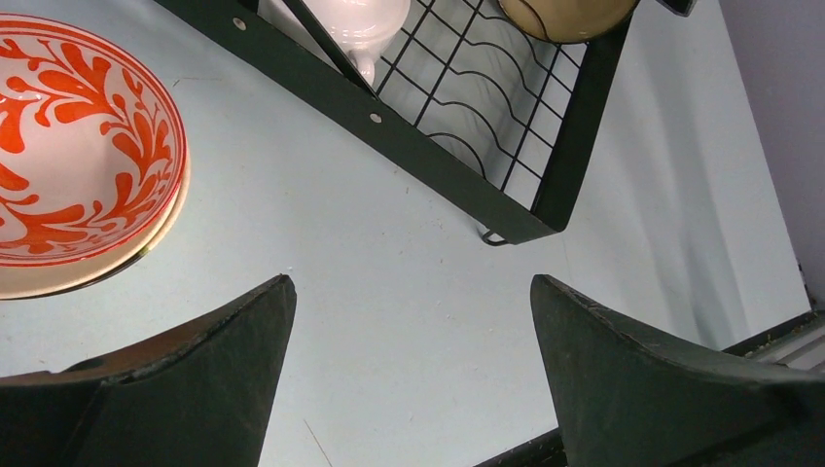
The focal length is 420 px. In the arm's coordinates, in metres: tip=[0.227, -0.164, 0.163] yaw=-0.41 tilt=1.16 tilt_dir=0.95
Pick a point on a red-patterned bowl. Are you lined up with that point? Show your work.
Red-patterned bowl: at (92, 140)
Spot straight below the gripper: (313, 307)
Offset right in the image ≈ -0.131 m
Offset up in the image ≈ 0.086 m
Image right, in the arm's axes = (cos(yaw), sin(yaw)) = (cos(-0.41), sin(-0.41)) = (0.917, -0.399)
Image up, in the arm's axes = (-sin(yaw), cos(yaw)) = (0.399, 0.917)
Move = offset right × image right + offset up × image up = -0.131 × (0.917, -0.399) + 0.086 × (0.399, 0.917) = (-0.086, 0.131) m
Target = tip + move = (0.227, -0.164) + (-0.086, 0.131) = (0.141, -0.033) m
Length of the move = √((-0.086)² + 0.131²) = 0.157 m
Lined up (within 0.02 m)? 0.157 ≥ 0.02, so no
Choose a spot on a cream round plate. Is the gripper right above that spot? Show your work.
Cream round plate: at (26, 282)
Spot straight below the gripper: (313, 307)
Offset right in the image ≈ -0.148 m
Offset up in the image ≈ 0.008 m
Image right, in the arm's axes = (cos(yaw), sin(yaw)) = (cos(-0.41), sin(-0.41)) = (0.917, -0.399)
Image up, in the arm's axes = (-sin(yaw), cos(yaw)) = (0.399, 0.917)
Move = offset right × image right + offset up × image up = -0.148 × (0.917, -0.399) + 0.008 × (0.399, 0.917) = (-0.133, 0.066) m
Target = tip + move = (0.227, -0.164) + (-0.133, 0.066) = (0.094, -0.098) m
Length of the move = √((-0.133)² + 0.066²) = 0.148 m
Lined up (within 0.02 m)? 0.148 ≥ 0.02, so no
